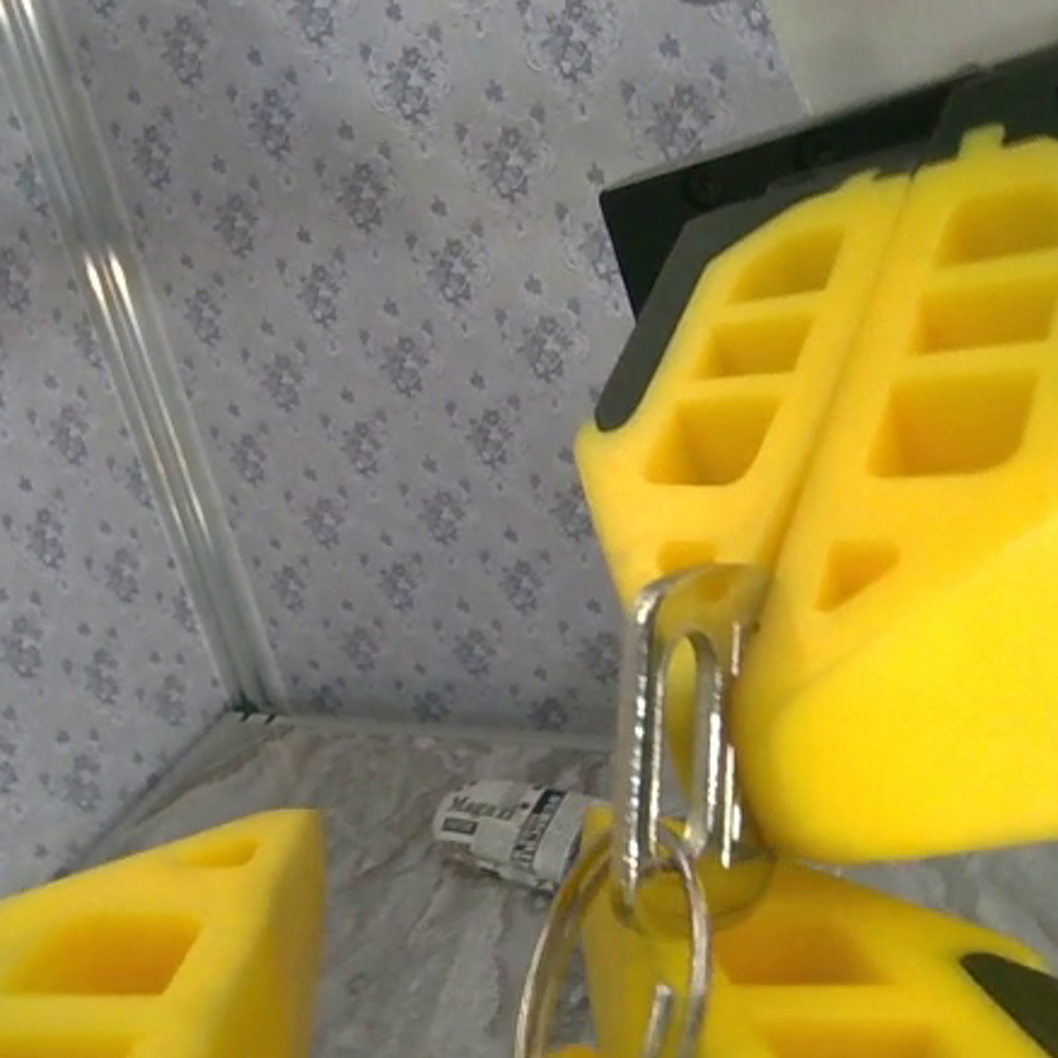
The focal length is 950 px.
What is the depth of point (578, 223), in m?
0.64
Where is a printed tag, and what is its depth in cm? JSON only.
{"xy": [510, 827], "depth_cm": 60.3}
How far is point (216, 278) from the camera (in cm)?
77.3
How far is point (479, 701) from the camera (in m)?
0.85
